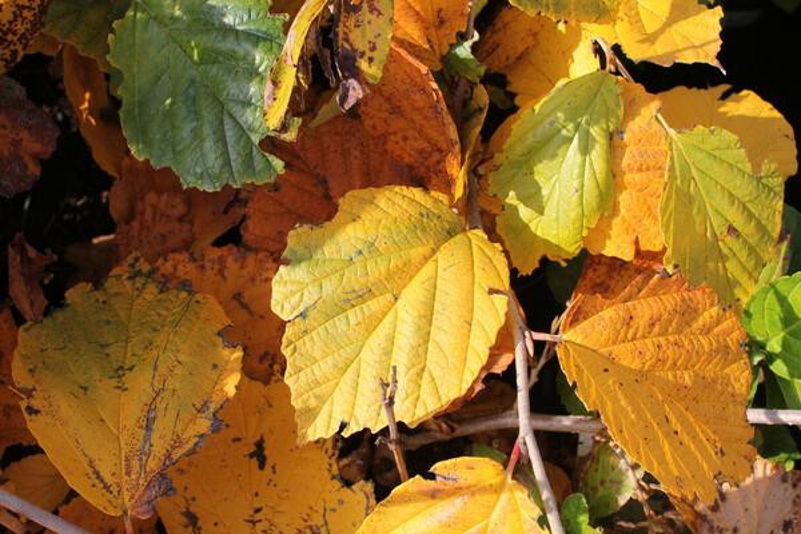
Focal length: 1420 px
<question>The green leaf at column 557, row 171 width (millimetres)?</question>
<answer>About 46 millimeters, judging by the image.</answer>
<question>Which is larger in absolute terms, the green leaf at column 557, row 171 or the thin twig at column 393, row 423?</question>
<answer>Looks like the green leaf.</answer>
<question>Width across the orange leaf at column 664, row 377, please. I need it in millimetres.</question>
<answer>My estimate is 64 millimeters.</answer>
<question>What's your best estimate of how long the orange leaf at column 664, row 377 is (millimetres)?</question>
<answer>It comes to about 104 millimeters.</answer>
<question>how far away is the green leaf at column 557, row 171 from the camera in this shot
I need it in millimetres.</question>
<answer>558 millimeters or so.</answer>
